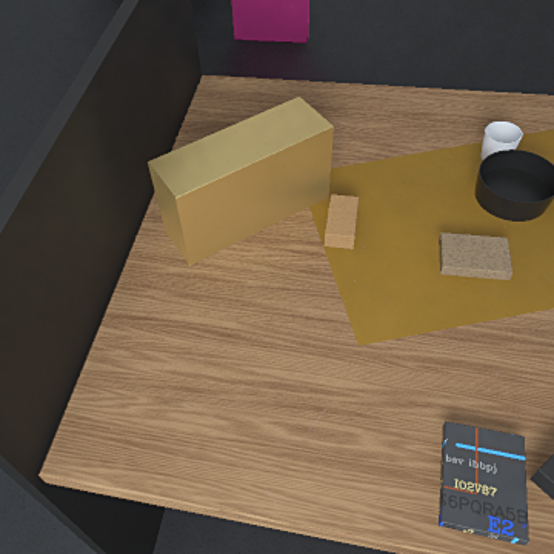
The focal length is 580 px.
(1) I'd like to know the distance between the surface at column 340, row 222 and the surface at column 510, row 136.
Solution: About 301 mm
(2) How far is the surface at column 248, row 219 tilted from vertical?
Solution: About 0 degrees
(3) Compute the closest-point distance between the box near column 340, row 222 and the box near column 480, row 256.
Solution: About 110 mm
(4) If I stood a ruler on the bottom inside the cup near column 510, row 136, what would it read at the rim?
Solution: About 42 mm
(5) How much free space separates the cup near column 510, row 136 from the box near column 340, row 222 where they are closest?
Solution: About 208 mm
